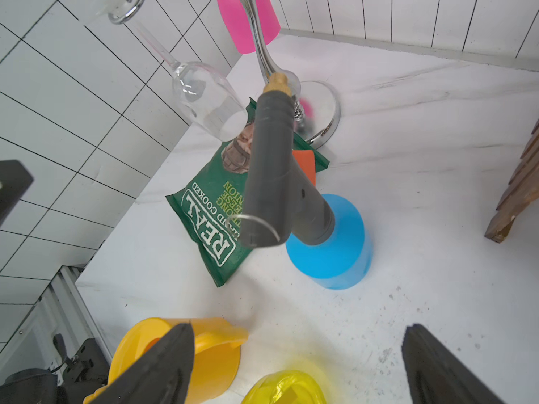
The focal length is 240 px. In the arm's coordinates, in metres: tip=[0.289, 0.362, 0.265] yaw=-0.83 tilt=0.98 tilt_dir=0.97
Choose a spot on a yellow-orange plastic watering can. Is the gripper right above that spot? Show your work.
Yellow-orange plastic watering can: at (220, 339)
Going straight down, the gripper lands at: (363, 335)
Offset right in the picture ≈ -0.148 m
Offset up in the picture ≈ -0.004 m
Picture right, in the arm's axes = (cos(yaw), sin(yaw)) = (cos(-0.83), sin(-0.83)) = (0.675, -0.738)
Picture up, in the arm's axes = (-sin(yaw), cos(yaw)) = (0.738, 0.675)
Move = offset right × picture right + offset up × picture up = -0.148 × (0.675, -0.738) + (-0.004) × (0.738, 0.675) = (-0.103, 0.107) m
Goal = tip + move = (0.289, 0.362) + (-0.103, 0.107) = (0.186, 0.469) m
Length of the move = √((-0.103)² + 0.107²) = 0.149 m
Lined up (within 0.02 m)? 0.149 ≥ 0.02, so no
